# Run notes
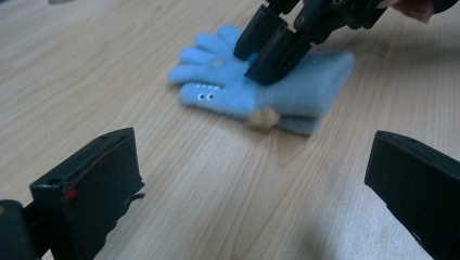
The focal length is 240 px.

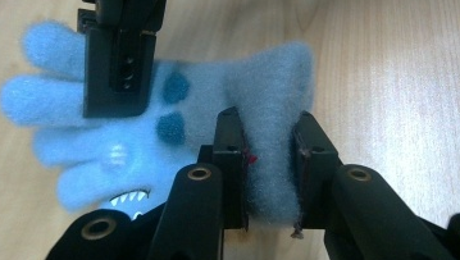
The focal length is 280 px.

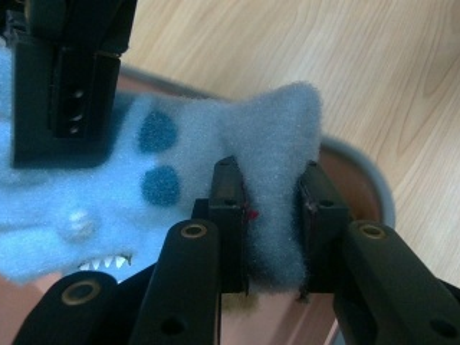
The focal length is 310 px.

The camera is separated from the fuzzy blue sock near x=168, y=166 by 102 millimeters.
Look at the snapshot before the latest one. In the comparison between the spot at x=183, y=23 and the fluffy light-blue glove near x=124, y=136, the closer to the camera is the fluffy light-blue glove near x=124, y=136.
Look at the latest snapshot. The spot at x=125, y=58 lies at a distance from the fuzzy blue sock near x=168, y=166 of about 290 millimeters.
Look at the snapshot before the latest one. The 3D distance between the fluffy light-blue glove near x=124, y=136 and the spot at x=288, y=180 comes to 66 millimeters.
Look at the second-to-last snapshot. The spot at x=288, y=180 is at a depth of 81 millimeters.
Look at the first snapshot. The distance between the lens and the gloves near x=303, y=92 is 138 millimeters.
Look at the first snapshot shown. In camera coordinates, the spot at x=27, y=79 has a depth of 223 millimeters.
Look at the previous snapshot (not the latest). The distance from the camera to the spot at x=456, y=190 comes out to 122 millimeters.
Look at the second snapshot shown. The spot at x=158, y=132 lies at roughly 105 millimeters from the camera.
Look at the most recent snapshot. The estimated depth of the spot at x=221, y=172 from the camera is 90 millimeters.
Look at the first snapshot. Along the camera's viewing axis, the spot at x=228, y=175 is 141 millimeters out.
